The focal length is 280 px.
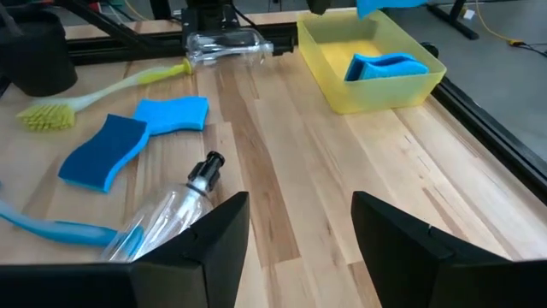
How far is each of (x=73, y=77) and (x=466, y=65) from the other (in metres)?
2.689

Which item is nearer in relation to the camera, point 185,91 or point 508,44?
point 185,91

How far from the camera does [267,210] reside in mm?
327

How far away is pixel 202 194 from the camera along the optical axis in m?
0.290

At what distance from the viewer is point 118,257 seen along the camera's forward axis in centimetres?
26.0

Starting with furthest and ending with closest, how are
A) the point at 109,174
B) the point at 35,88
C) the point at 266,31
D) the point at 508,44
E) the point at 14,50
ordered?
the point at 508,44
the point at 266,31
the point at 35,88
the point at 14,50
the point at 109,174

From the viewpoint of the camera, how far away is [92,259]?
282 millimetres

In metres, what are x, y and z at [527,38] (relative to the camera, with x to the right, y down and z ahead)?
(2.352, -1.091, 2.591)

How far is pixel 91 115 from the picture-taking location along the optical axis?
43.3cm

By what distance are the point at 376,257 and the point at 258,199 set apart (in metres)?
0.260

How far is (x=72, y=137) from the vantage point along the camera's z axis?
39.9 centimetres

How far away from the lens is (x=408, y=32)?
2674mm

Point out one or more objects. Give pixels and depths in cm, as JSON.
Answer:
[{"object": "bottle", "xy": [162, 217], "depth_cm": 27.5}]

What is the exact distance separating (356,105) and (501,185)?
22.2 centimetres

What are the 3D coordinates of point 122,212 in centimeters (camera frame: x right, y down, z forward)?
(-18.2, 6.9, 31.9)

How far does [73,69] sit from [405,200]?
57.8 centimetres

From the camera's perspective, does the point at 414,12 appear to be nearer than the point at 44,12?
No

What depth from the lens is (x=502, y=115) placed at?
184.8 centimetres
